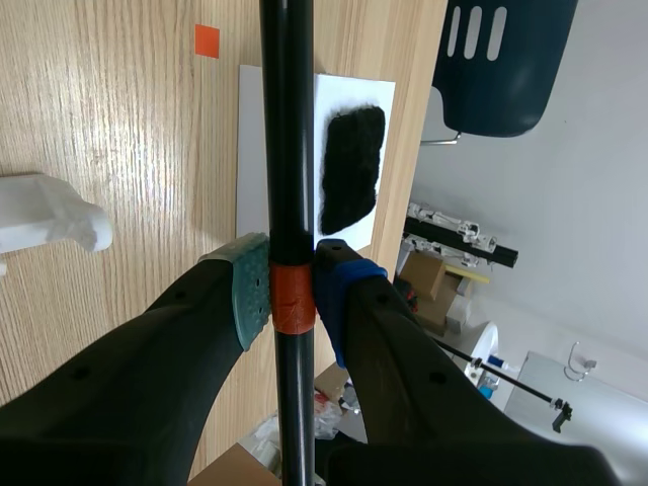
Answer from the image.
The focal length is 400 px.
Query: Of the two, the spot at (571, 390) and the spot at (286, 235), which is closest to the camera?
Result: spot at (286, 235)
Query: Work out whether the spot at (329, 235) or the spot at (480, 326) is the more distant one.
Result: spot at (480, 326)
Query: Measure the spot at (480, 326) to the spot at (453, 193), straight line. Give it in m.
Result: 0.745
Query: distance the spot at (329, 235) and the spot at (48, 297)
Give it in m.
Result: 0.194
